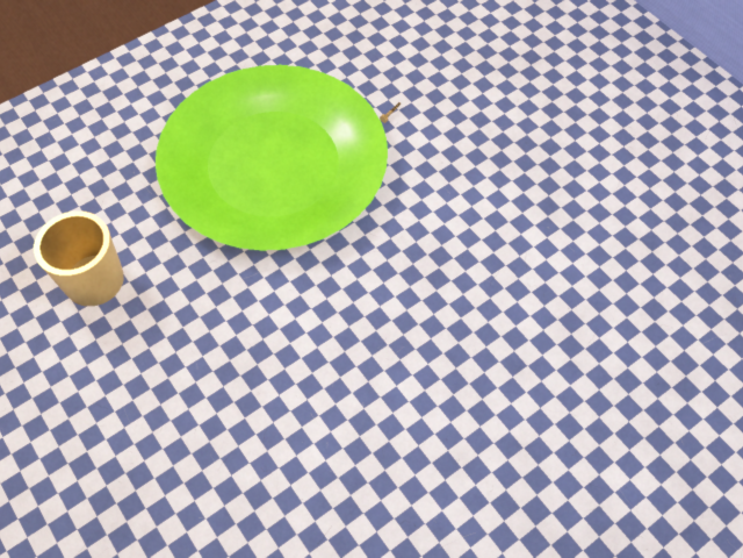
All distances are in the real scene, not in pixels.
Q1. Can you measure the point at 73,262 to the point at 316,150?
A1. 283 millimetres

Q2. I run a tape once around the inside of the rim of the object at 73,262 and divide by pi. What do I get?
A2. 59 millimetres

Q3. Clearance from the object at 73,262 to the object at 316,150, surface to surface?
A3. 71 millimetres

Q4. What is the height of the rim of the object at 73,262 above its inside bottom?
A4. 67 millimetres

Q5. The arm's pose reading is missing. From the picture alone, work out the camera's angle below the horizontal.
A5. 61 deg

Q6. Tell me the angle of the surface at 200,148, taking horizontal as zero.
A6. 18 deg

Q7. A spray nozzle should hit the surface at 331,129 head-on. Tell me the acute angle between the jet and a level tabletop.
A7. 74 deg

